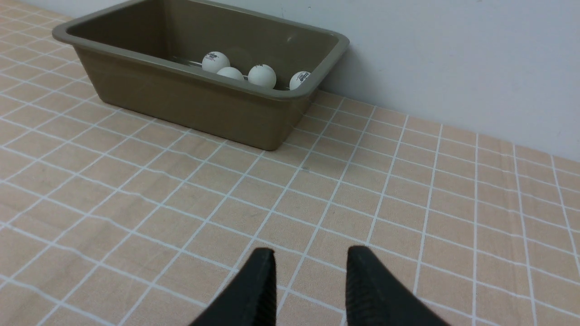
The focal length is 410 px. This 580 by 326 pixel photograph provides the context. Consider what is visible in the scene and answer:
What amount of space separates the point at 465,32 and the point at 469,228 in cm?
25.2

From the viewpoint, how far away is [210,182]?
0.424 m

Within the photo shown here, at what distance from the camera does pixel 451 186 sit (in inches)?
18.27

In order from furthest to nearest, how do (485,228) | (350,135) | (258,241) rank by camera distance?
(350,135), (485,228), (258,241)

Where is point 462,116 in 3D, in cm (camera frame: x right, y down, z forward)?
(22.5, -7.4, 56.9)

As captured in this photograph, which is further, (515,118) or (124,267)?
(515,118)

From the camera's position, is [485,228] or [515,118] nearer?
[485,228]

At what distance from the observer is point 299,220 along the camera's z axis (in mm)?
393

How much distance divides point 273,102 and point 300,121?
0.432ft

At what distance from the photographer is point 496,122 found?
55.5 cm

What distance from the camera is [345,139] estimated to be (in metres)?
0.518

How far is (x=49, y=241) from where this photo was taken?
34.2 cm

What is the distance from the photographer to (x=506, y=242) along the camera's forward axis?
40.1cm

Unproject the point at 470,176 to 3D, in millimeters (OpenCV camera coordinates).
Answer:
(201, 7, 485)

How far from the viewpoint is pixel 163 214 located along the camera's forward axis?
1.247 ft

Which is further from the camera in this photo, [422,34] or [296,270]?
[422,34]

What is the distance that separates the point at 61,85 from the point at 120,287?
352 millimetres

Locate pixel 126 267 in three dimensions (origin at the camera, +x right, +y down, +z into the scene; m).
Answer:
(-0.138, 0.078, 0.329)

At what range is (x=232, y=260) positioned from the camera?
1.137ft

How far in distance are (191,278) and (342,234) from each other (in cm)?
14.1

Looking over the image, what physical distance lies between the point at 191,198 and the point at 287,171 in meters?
0.108

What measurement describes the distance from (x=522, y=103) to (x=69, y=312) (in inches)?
21.26

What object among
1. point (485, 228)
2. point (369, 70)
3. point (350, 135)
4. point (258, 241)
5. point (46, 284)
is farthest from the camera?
point (369, 70)
